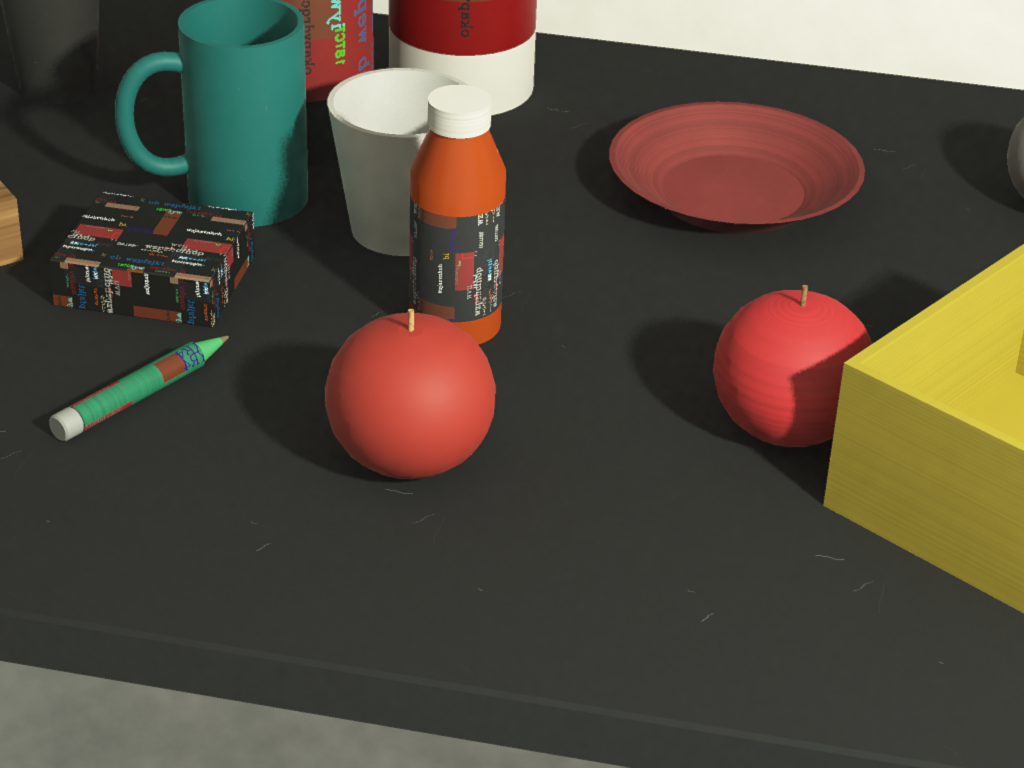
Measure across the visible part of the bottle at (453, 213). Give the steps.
Physical span ≈ 4.5 cm
Edge pixels: (410, 213), (504, 214)
Span in pixels = √((504 − 410)² + (214 − 213)²) = 94 px
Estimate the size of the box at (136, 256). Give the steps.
Physical span ≈ 9.4 cm
Edge pixels: (60, 246), (245, 271)
Span in pixels = √((245 − 60)² + (271 − 246)²) = 187 px
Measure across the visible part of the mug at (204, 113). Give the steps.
Physical span ≈ 9.9 cm
Edge pixels: (115, 116), (305, 111)
Span in pixels = √((305 − 115)² + (116 − 111)²) = 190 px
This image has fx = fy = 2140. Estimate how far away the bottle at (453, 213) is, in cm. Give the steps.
Depth = focal length × physical span / span in pixels = 2140 × 4.5 / 94 = 102.4 cm
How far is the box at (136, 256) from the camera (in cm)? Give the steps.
Depth = focal length × physical span / span in pixels = 2140 × 9.4 / 187 = 107.6 cm
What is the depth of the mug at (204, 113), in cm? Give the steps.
Depth = focal length × physical span / span in pixels = 2140 × 9.9 / 190 = 111.5 cm
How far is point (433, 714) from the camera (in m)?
0.867
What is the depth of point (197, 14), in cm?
113.4
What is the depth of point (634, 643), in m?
0.881
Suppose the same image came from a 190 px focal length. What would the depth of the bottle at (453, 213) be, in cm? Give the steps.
Depth = focal length × physical span / span in pixels = 190 × 4.5 / 94 = 9.1 cm
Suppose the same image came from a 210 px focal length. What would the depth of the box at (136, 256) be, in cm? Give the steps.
Depth = focal length × physical span / span in pixels = 210 × 9.4 / 187 = 10.6 cm
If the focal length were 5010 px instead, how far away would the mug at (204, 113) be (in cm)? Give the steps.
Depth = focal length × physical span / span in pixels = 5010 × 9.9 / 190 = 261.0 cm
